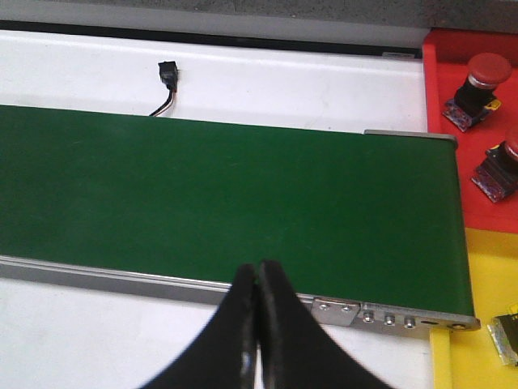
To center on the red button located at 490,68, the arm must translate right.
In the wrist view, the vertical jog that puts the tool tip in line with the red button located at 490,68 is 4.1 centimetres up.
